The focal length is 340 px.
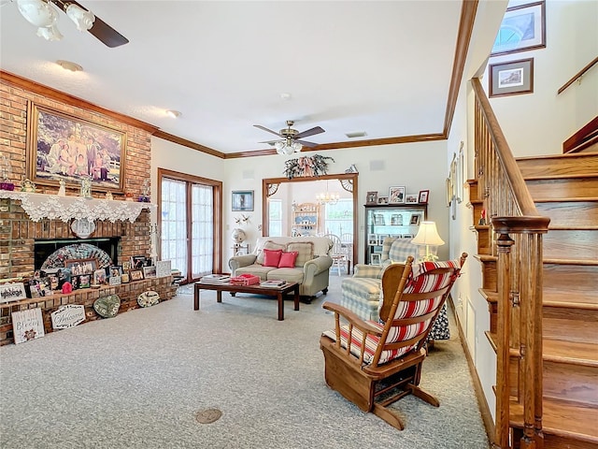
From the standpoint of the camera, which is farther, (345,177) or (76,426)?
(345,177)

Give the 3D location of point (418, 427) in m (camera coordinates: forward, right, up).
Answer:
(1.94, 0.69, -1.17)

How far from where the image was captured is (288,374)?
263cm

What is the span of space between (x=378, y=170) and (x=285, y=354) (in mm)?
4421

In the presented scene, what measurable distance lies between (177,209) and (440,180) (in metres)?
4.91

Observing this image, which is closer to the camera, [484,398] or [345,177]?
[484,398]

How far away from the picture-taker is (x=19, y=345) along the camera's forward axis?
128 inches

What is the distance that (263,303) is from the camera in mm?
4910

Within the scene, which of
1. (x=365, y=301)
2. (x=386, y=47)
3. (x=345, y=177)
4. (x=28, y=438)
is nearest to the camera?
(x=28, y=438)

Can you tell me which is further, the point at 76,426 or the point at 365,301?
the point at 365,301

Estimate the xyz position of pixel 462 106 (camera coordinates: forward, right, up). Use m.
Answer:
(3.42, 1.67, 1.21)

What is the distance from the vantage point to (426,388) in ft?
7.85

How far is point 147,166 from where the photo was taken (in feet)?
17.9

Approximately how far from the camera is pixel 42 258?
4.01 metres

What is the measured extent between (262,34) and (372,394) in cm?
283

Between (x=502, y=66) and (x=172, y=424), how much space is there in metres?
4.61

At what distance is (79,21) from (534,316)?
107 inches

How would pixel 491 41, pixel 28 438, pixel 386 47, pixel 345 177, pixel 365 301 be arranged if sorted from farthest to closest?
pixel 345 177
pixel 365 301
pixel 386 47
pixel 491 41
pixel 28 438

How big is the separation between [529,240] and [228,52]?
9.54 feet

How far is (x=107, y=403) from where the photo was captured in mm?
2199

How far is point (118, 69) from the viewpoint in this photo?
3.49 meters

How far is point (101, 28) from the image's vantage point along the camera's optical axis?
2.15 meters

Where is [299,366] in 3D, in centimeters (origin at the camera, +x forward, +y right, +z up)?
(279, 0, -118)
